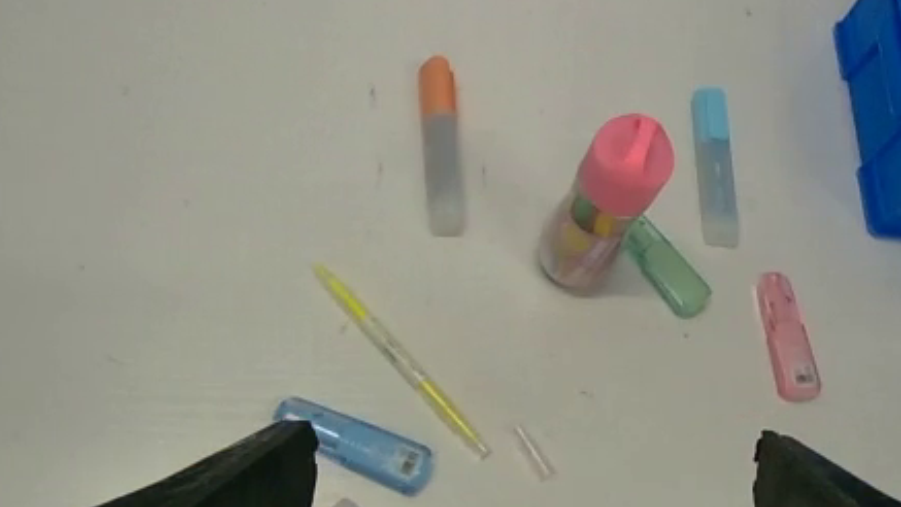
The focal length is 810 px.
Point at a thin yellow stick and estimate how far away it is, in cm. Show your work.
Location: (398, 359)
Edges: (315, 265), (487, 455)
Apparent span = √((487 − 315)² + (455 − 265)²) = 256 px
Actual span ≈ 14.5 cm
Distance = focal length × actual span ÷ apparent span = 810 × 14.5 ÷ 256 = 45.9 cm
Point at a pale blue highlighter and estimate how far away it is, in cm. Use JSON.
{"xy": [714, 194], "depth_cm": 53.6}
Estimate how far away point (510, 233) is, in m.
0.497
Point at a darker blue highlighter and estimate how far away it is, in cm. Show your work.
Location: (353, 444)
Edges: (278, 408), (430, 477)
Apparent span = √((430 − 278)² + (477 − 408)²) = 167 px
Actual span ≈ 8.6 cm
Distance = focal length × actual span ÷ apparent span = 810 × 8.6 ÷ 167 = 41.7 cm
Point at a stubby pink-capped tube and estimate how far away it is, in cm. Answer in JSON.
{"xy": [605, 205], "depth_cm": 40.5}
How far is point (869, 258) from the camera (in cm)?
56.0
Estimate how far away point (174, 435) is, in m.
0.410
